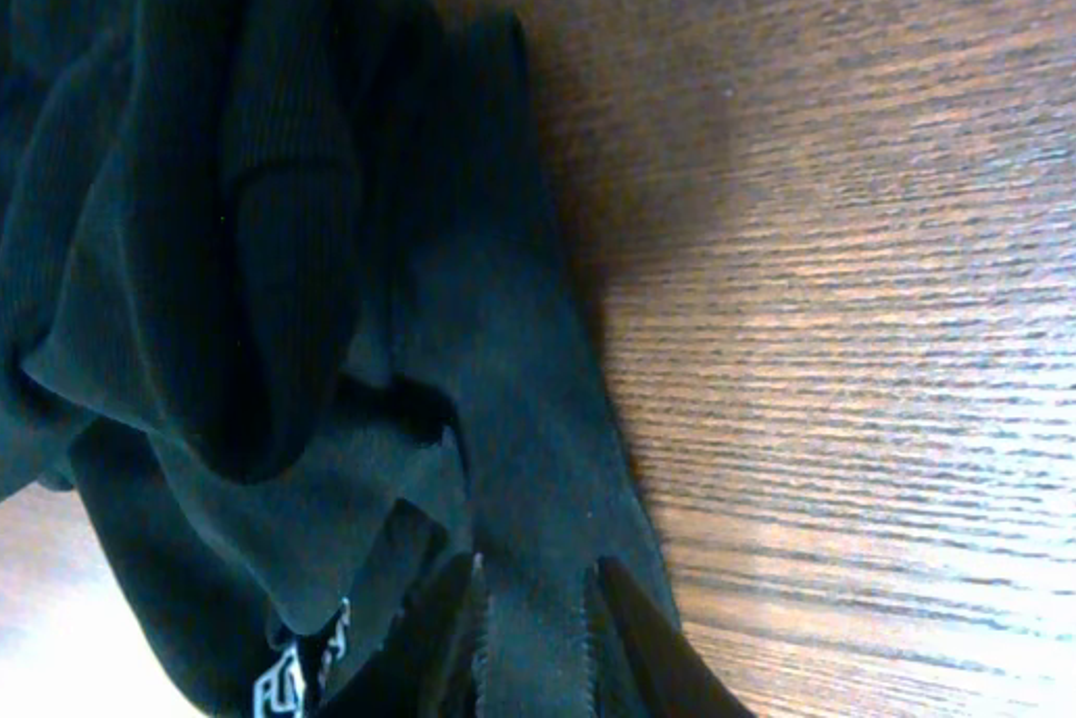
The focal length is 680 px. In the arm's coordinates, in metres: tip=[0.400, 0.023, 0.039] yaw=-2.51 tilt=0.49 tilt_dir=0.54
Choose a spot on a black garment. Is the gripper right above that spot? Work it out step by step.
Black garment: at (226, 318)
Spot straight below the gripper: (644, 438)
Error right in the image ≈ -0.033 m
Error up in the image ≈ 0.040 m
Image right, in the arm's axes = (cos(yaw), sin(yaw)) = (cos(-2.51), sin(-2.51)) = (-0.807, -0.590)
Image up, in the arm's axes = (-sin(yaw), cos(yaw)) = (0.590, -0.807)
Move = error right * image right + error up * image up = -0.033 * (-0.807, -0.590) + 0.040 * (0.590, -0.807) = (0.050, -0.013) m
Target = tip + move = (0.400, 0.023) + (0.050, -0.013) = (0.450, 0.010) m
Distance to move = sqrt(0.050^2 + (-0.013)^2) = 0.052 m
Lined up (within 0.02 m)? 0.052 >= 0.02, so no
